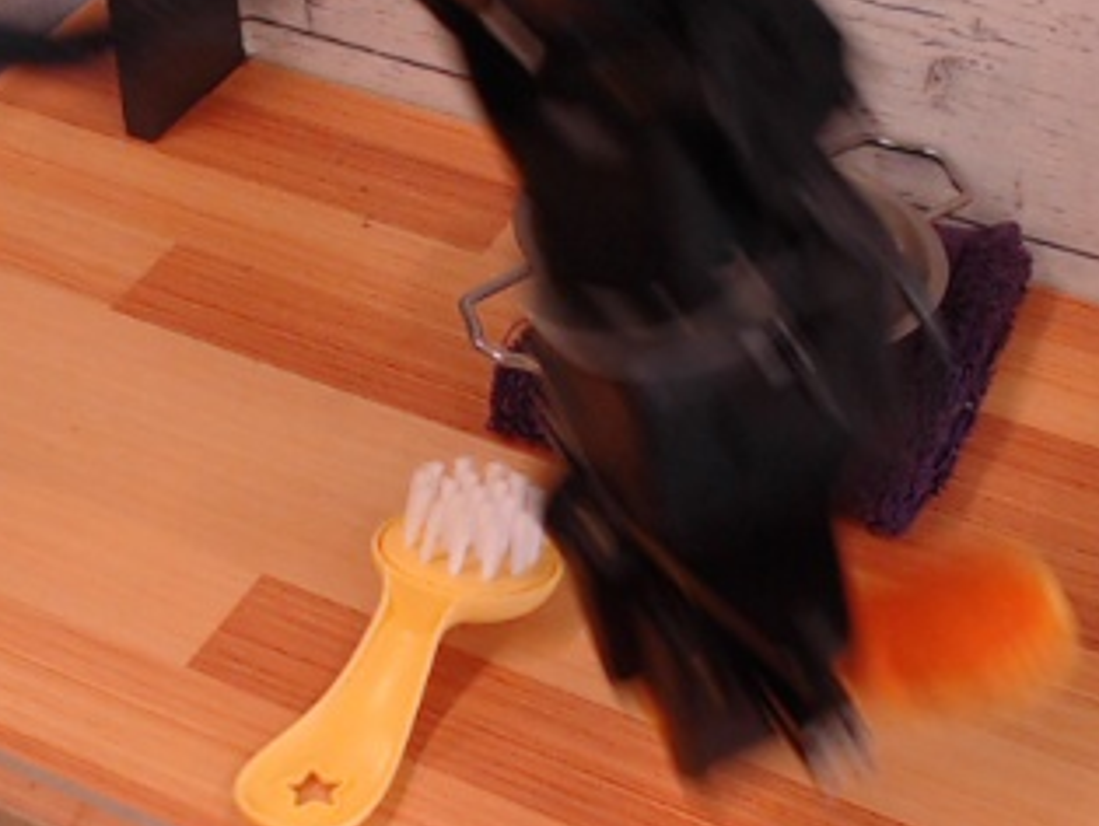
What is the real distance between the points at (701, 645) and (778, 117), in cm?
9.0
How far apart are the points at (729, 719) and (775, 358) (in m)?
0.064
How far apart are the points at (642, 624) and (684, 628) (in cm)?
4.8
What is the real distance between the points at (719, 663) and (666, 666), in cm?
1.4
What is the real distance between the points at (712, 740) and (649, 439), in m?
0.059
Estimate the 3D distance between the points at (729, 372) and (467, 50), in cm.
6.4
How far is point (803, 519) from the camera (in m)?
0.343
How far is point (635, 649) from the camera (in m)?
0.401
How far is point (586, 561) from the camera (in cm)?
38.0
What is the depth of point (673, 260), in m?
0.307
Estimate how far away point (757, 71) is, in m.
0.291
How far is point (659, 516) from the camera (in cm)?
34.1
